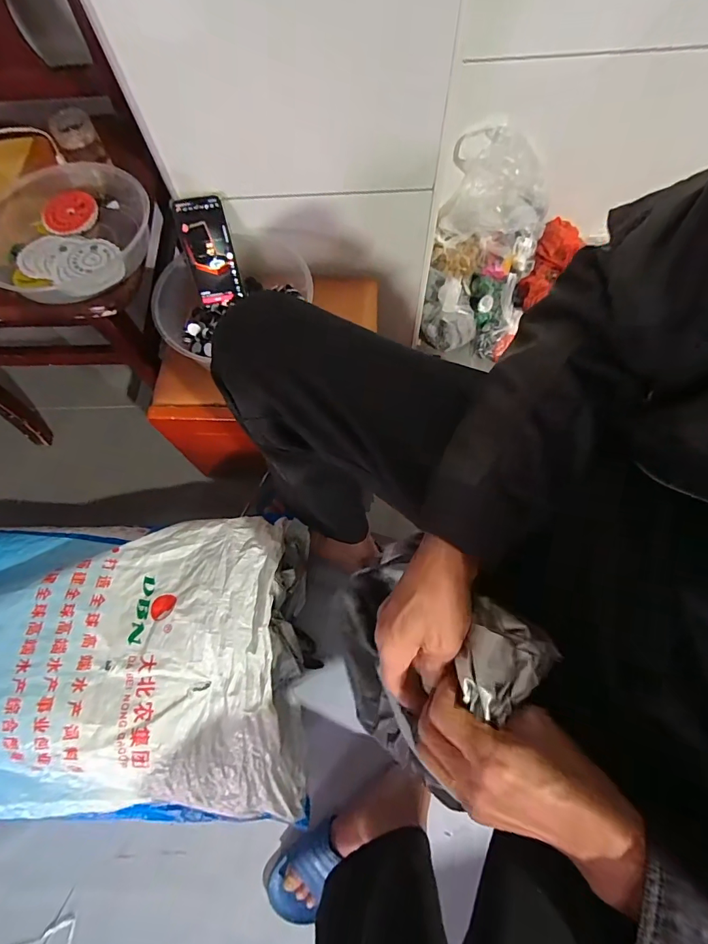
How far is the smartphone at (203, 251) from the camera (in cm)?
66.5
